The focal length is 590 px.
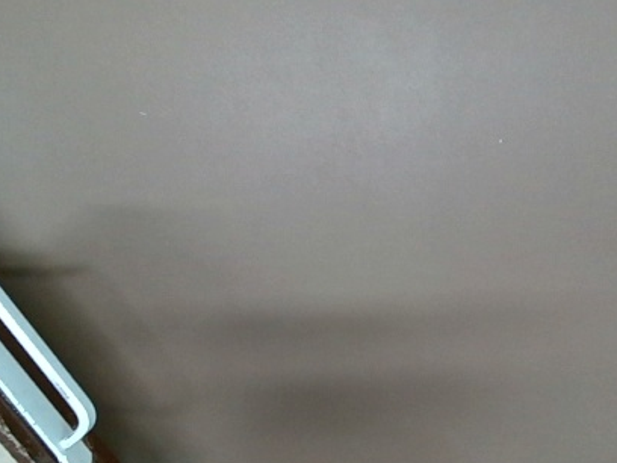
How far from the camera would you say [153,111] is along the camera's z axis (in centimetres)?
56.5

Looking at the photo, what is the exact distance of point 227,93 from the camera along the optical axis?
55.7 centimetres

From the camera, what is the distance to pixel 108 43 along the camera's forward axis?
561 mm

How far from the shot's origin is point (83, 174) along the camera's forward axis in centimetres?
57.8

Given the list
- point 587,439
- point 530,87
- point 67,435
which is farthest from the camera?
point 587,439

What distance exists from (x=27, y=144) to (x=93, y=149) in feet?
0.20

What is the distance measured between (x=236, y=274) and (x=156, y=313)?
9.1 cm

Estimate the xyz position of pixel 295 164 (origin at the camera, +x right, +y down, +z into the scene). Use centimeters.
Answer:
(-1.1, -6.2, 55.9)

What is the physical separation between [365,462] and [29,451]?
0.32 m

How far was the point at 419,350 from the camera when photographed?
22.47 inches

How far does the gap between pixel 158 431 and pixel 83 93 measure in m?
0.34

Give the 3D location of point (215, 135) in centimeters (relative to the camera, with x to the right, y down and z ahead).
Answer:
(-8.6, -8.9, 56.3)

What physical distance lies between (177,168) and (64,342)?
213mm

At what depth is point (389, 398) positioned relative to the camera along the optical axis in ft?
1.90

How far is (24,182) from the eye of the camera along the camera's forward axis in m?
0.58

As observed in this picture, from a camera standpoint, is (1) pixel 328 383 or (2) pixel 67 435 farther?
(1) pixel 328 383

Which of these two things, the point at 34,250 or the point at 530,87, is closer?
the point at 530,87

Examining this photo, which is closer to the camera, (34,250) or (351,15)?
(351,15)

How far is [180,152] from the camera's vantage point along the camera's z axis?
567mm

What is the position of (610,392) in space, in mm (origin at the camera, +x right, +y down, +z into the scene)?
(304, 162, 560)

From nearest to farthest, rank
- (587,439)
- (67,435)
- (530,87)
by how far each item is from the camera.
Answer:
1. (67,435)
2. (530,87)
3. (587,439)

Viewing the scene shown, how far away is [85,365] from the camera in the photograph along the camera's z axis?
60.2cm

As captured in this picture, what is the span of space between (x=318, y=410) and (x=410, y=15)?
1.273ft
